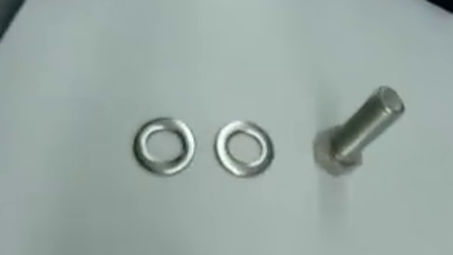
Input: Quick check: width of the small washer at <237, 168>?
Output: 3.5 cm
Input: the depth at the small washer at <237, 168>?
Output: 18.6 cm
